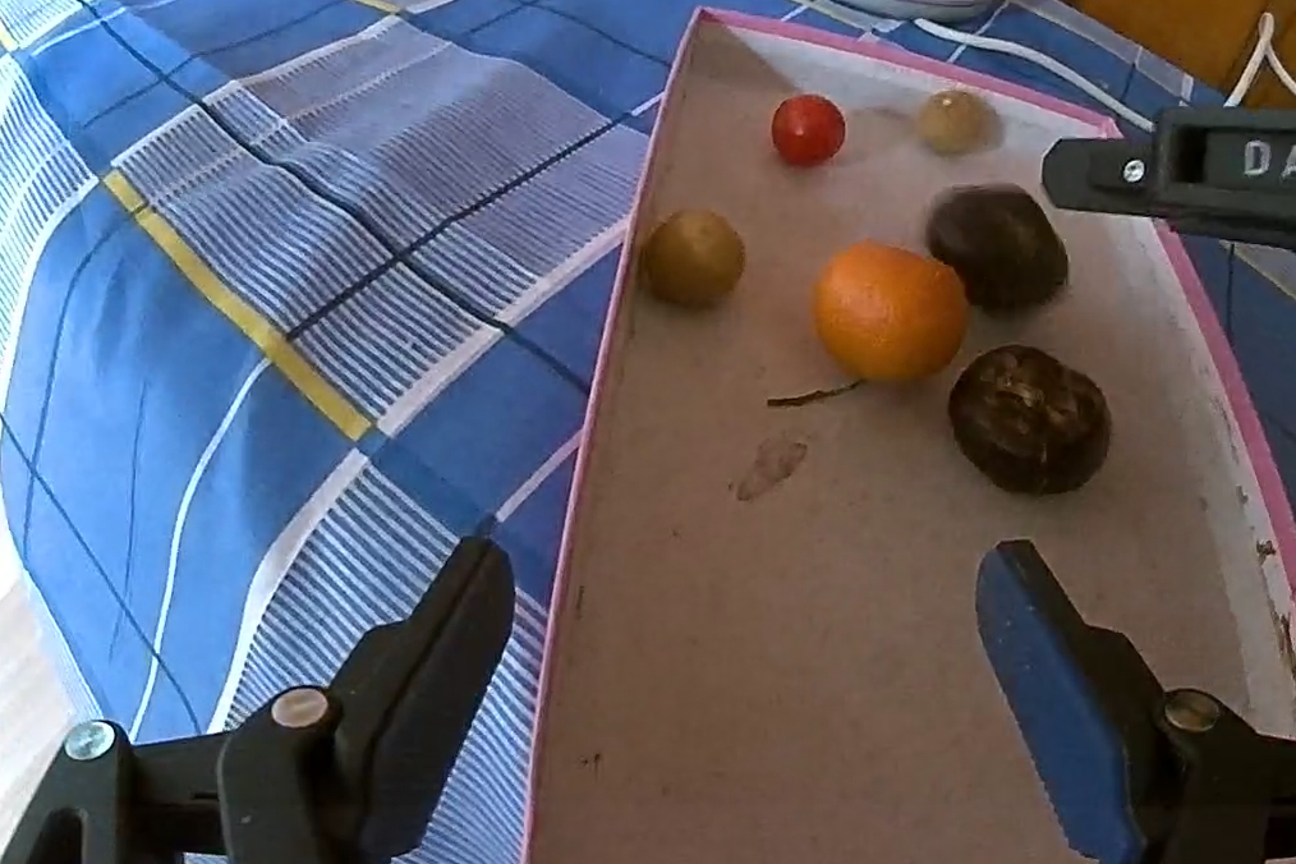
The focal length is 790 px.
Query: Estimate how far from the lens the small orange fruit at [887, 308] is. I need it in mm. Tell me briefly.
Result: Roughly 196 millimetres from the viewpoint.
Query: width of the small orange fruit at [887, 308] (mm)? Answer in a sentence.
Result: That'd be about 41 millimetres.
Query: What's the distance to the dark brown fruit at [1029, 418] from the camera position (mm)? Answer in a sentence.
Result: It's about 191 millimetres away.
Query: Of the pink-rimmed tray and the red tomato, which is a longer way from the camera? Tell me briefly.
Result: the red tomato
